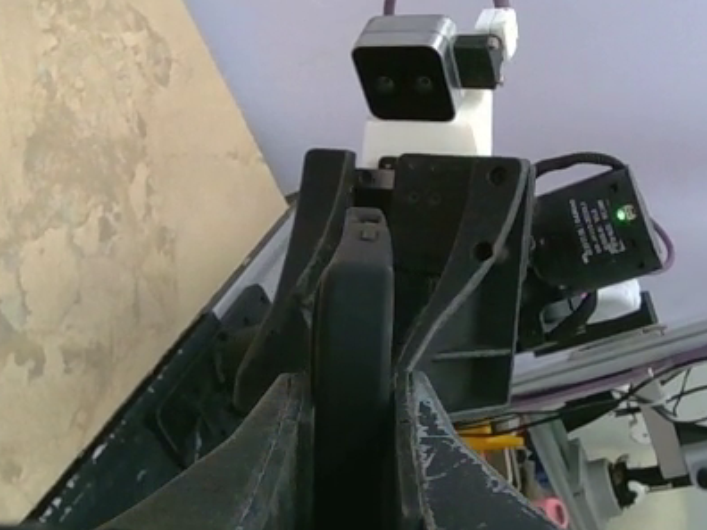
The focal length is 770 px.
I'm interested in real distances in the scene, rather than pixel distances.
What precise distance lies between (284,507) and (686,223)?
0.748m

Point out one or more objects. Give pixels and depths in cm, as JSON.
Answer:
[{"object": "phone", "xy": [354, 339], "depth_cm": 12.4}]

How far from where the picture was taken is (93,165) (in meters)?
0.548

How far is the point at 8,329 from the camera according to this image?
43.8 cm

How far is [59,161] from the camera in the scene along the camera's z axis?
0.517m

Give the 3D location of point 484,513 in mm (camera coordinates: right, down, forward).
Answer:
(14, 26, 79)

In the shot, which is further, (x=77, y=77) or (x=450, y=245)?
(x=77, y=77)

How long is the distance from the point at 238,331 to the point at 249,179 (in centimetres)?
19.4

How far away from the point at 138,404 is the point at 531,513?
468 millimetres

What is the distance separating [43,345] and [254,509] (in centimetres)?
41.5

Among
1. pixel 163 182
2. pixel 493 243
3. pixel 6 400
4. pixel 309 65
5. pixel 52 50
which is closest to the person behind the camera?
pixel 493 243

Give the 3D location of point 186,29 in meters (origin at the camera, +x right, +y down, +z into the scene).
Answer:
(-0.157, -0.222, 0.730)

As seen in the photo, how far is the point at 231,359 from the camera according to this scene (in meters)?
0.574

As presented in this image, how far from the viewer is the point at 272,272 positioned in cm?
72.9

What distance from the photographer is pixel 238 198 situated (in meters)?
0.721

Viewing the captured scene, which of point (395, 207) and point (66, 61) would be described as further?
point (66, 61)

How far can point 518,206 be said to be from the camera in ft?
1.015

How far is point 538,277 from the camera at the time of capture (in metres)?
0.377
